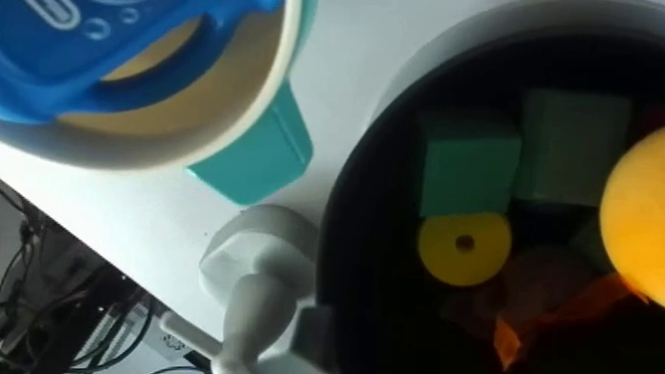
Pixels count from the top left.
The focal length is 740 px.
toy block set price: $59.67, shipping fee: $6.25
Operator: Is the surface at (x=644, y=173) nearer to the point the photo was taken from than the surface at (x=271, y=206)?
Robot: yes
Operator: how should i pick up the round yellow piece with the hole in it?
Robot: reach in and grip its edges gently
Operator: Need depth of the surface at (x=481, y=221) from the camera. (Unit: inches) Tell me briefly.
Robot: 10.7 inches, roughly.
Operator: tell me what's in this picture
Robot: a white table holds a dark round container with colorful blocks and an orange-yellow rounded object in it, next to a cream and teal tub with a blue piece on top, with a grey object between them and cables off to the side.
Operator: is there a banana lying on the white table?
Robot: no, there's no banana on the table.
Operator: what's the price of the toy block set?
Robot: the toy block set costs $59.67.
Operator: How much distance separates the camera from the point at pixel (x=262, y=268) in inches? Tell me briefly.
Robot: Looks like 12.1 inches.
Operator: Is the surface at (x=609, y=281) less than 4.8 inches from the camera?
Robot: no
